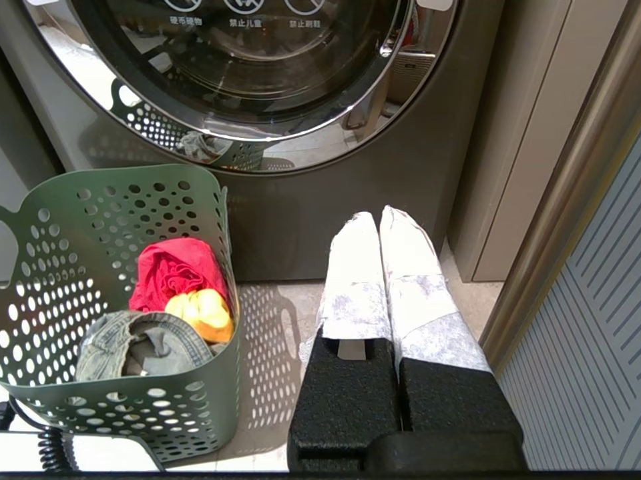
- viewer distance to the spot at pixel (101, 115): 24.4 inches
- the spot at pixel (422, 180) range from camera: 28.1 inches
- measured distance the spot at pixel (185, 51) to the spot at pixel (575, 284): 20.6 inches
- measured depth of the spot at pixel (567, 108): 23.6 inches
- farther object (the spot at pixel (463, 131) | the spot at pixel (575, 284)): The spot at pixel (463, 131)
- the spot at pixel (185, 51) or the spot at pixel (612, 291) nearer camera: The spot at pixel (612, 291)
